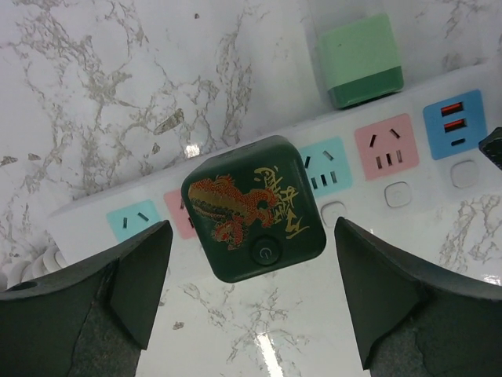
[request] Pulling a string tight with the power strip as the anchor and the teal outlet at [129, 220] as the far end, which way does it stretch in the image, right or left?
[reply] left
[request] If a strip of tape covers one side edge of the picture far enough to hide the power strip but not the teal outlet, which edge is it on: right or left?
[reply] right
